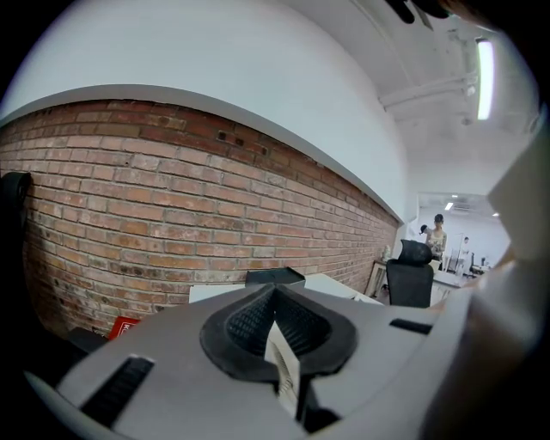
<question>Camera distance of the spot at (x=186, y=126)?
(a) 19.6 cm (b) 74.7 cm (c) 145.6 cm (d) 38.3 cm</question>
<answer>d</answer>
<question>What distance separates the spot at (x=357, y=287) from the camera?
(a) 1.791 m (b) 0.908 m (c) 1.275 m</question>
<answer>c</answer>
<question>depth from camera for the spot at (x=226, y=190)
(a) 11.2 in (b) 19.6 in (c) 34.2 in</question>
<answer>b</answer>
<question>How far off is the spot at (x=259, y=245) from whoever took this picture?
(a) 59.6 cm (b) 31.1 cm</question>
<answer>a</answer>
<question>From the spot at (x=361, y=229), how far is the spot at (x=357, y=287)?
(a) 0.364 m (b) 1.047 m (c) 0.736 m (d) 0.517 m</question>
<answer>c</answer>
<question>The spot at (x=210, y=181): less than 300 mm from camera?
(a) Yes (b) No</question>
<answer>b</answer>
